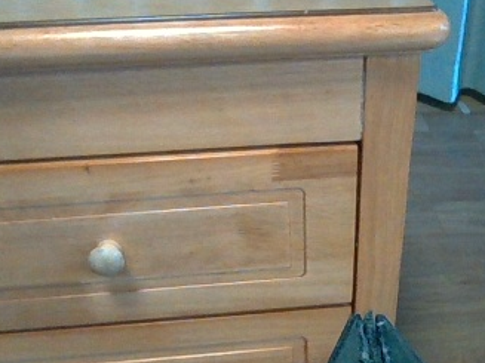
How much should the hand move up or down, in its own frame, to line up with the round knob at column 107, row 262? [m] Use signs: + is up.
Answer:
-0.18
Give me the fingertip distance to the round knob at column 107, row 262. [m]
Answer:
0.35
